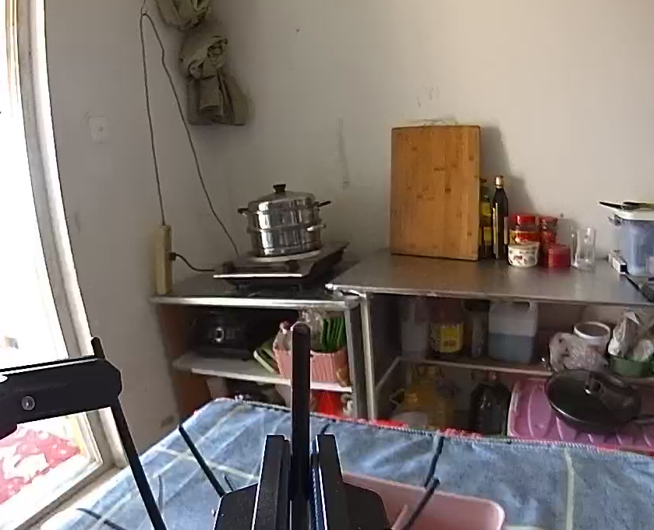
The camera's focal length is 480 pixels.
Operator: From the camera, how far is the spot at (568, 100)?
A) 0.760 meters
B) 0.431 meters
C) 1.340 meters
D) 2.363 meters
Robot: C) 1.340 meters
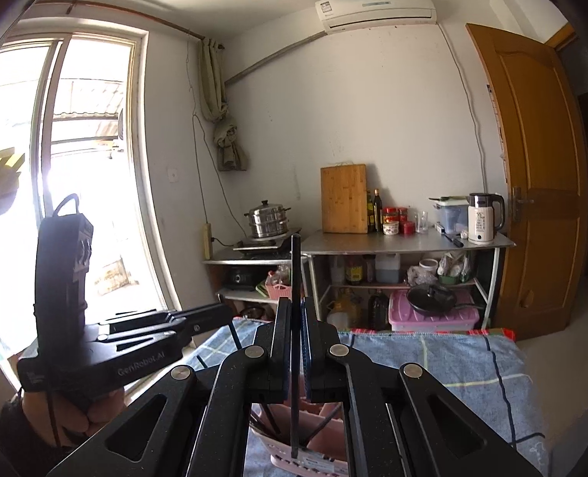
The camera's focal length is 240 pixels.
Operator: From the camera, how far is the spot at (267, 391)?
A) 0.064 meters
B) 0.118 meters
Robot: A) 0.064 meters
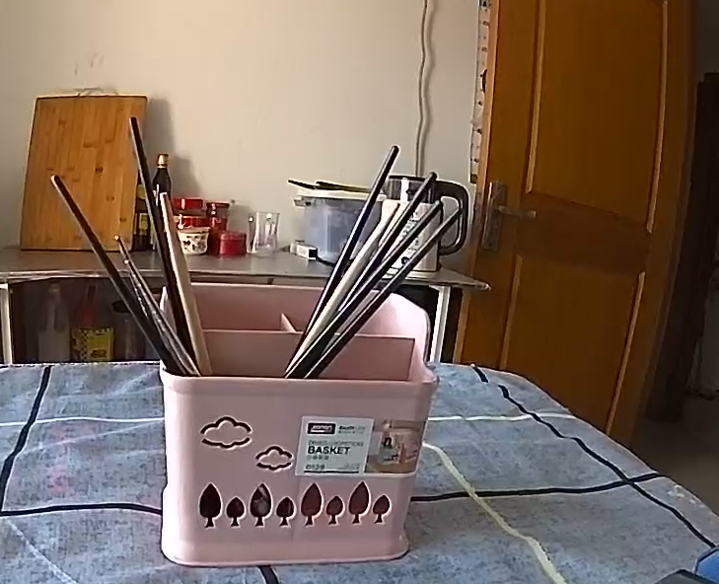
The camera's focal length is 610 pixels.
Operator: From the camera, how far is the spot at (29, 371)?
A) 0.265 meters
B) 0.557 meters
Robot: B) 0.557 meters
